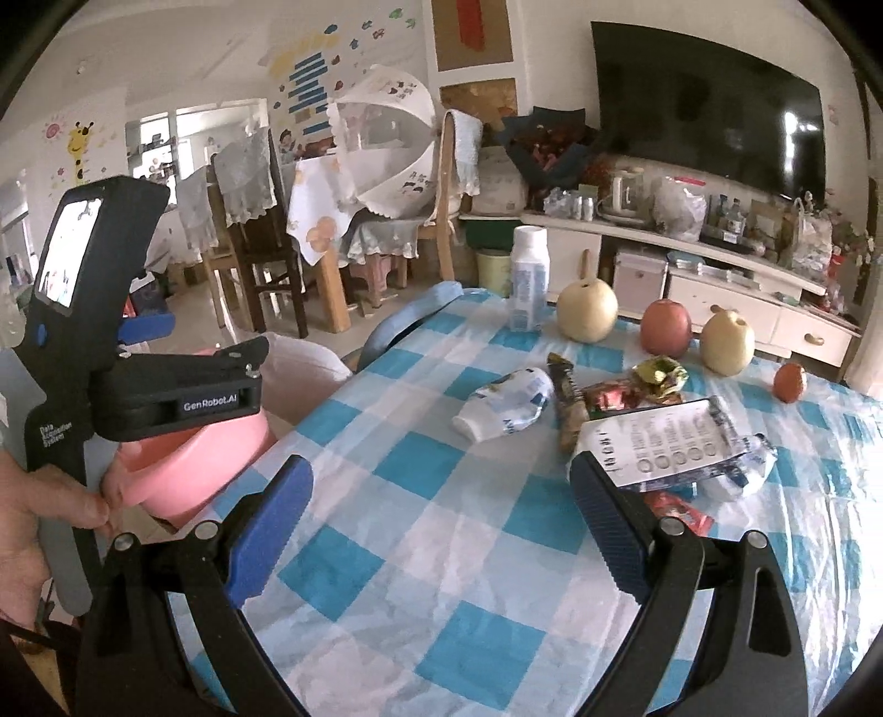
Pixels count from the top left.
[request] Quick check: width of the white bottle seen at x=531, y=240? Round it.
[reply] approx. 2 in
